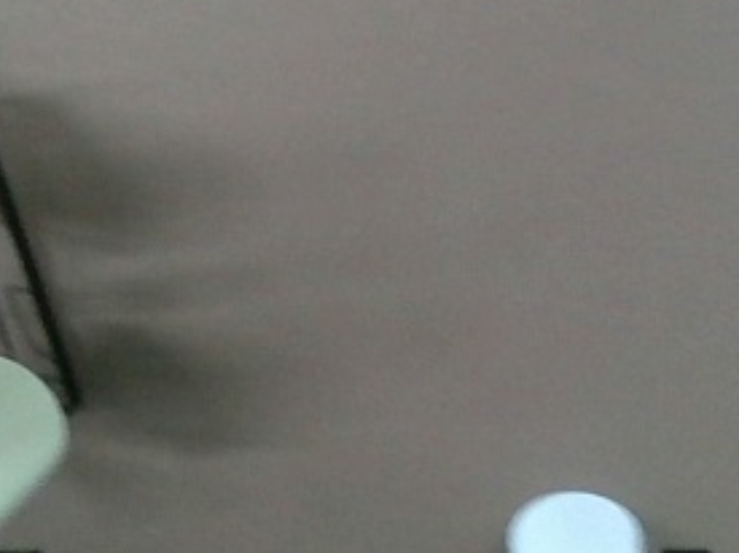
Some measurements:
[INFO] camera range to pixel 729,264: 54.4 cm
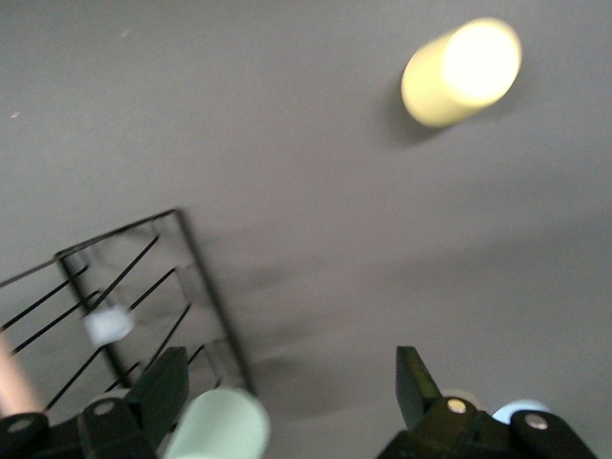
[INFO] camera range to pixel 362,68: 34.1 cm
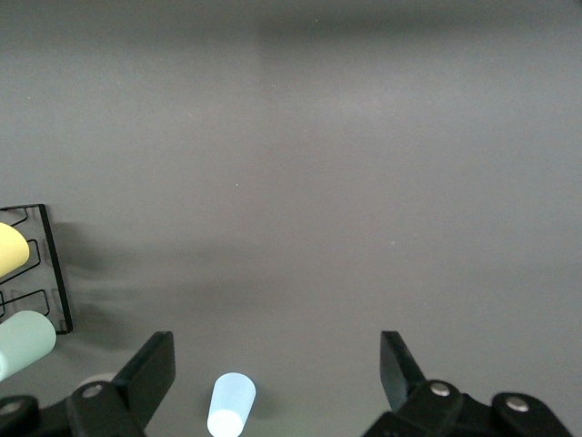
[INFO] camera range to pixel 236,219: 56.8 cm
